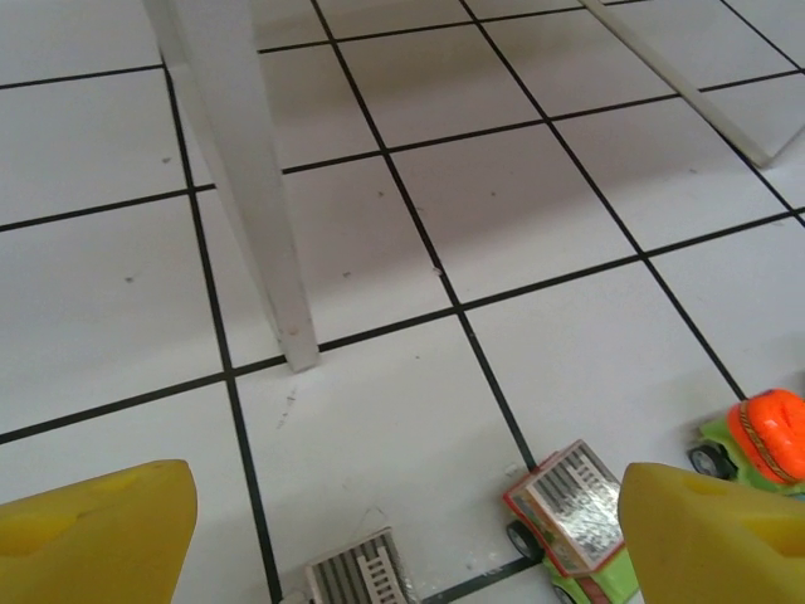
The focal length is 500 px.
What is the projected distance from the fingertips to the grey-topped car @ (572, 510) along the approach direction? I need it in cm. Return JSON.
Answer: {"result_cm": 3.6}
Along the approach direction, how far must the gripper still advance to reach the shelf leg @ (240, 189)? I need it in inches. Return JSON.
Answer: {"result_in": 1.7}
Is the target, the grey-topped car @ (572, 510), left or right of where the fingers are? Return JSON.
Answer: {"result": "right"}
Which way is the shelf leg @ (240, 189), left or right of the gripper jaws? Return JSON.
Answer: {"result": "left"}
